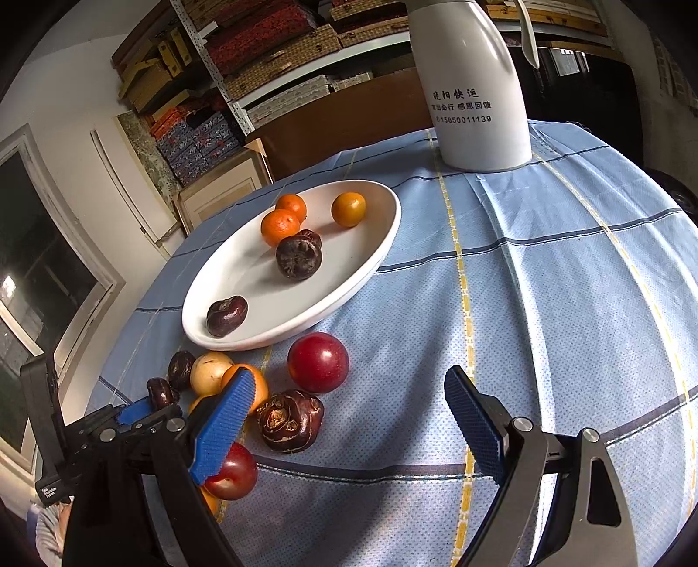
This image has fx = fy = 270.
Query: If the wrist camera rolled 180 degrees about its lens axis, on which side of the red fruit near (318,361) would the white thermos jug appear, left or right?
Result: left
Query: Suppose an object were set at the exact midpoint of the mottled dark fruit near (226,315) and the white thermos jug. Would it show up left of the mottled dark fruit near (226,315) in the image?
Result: no
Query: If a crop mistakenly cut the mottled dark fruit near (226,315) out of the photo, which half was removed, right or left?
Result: left
